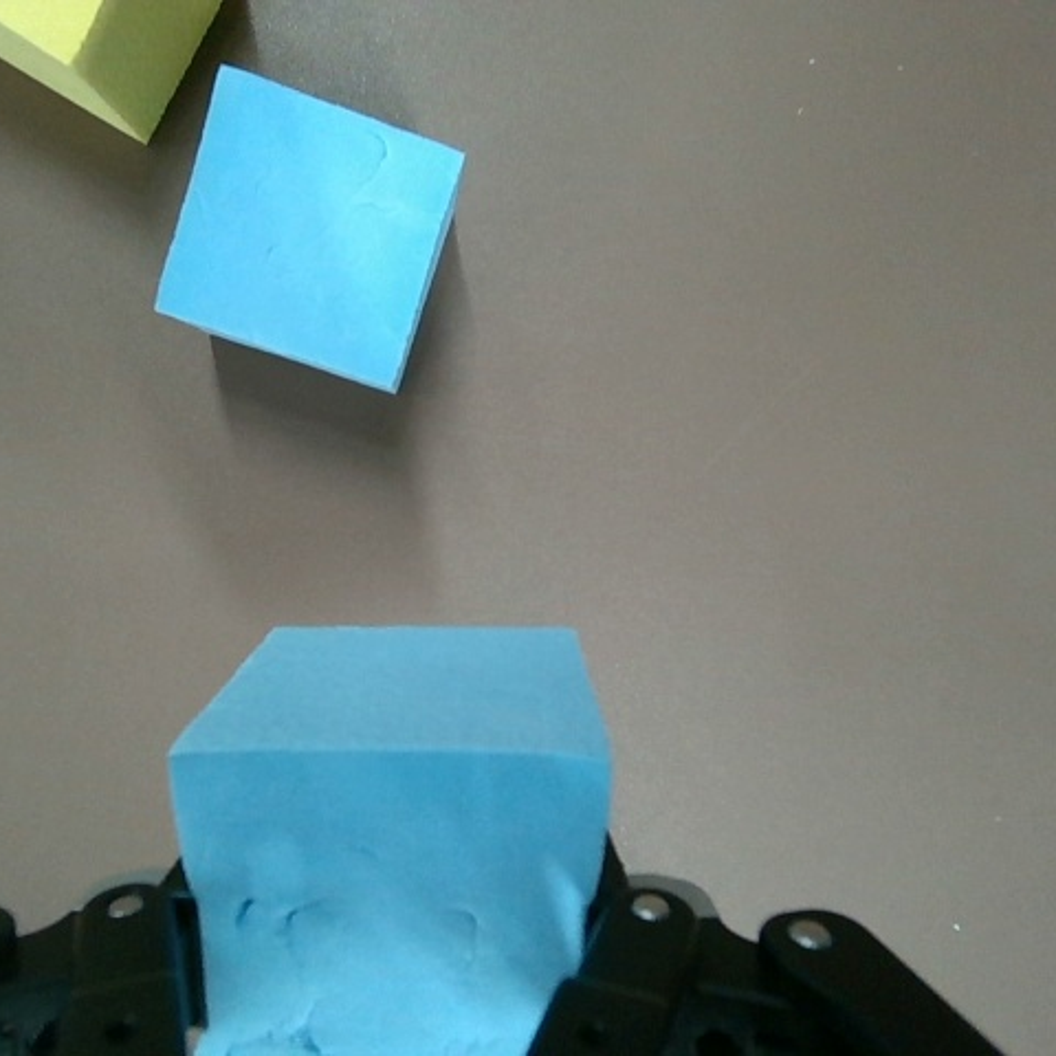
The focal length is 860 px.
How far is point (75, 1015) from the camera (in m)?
0.09
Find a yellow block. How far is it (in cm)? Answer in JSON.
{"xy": [117, 56], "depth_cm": 21.0}
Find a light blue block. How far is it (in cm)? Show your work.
Pixel: (392, 790)
Edges: (181, 841), (603, 841)
Size in pixels = 603 − 181 = 422 px
Real size ≈ 5.8 cm
Distance = focal length × real size ÷ size in pixels = 860 × 5.8 ÷ 422 = 11.8 cm
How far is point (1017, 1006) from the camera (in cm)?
31.5
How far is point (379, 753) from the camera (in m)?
0.11
